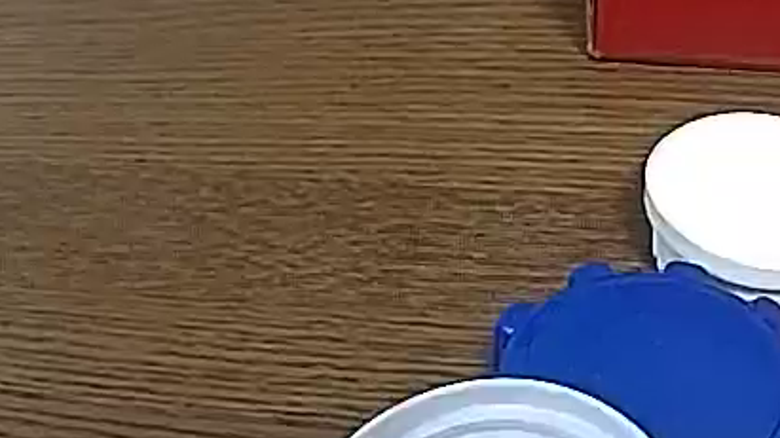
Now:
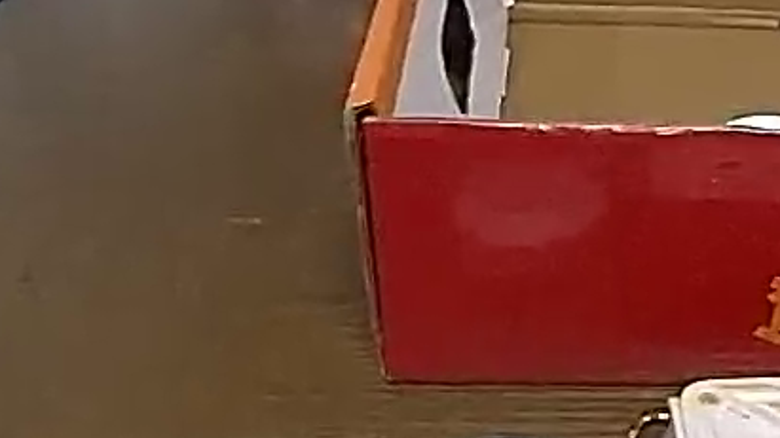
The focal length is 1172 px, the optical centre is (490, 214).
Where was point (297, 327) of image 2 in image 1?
[482, 4]
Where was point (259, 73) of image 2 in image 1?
out of view
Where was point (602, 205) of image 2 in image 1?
out of view
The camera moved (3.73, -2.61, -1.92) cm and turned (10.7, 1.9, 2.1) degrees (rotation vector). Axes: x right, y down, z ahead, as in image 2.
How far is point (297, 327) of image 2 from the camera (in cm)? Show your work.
Same point in image 1: (482, 4)
Lens distortion: small
Corrected for the turn = (482, 4) rotated by (-10.7, -1.9, -2.1) degrees = (440, 226)
Disparity in x = 440 − 297 = 143 px
Pixels from centre = 440 − 490 = -50 px
Depth = (focal length × move right − pixels from centre × move ahead) ÷ disparity = (1172 × 3.73 − (-50) × (-1.92)) ÷ 143 = (4371.56 − 96) ÷ 143 = 4275.56 ÷ 143 = 29.9 cm
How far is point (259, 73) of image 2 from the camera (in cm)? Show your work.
Same point in image 1: out of view, so can't triangulate
Estimated depth ≈ 42.6 cm
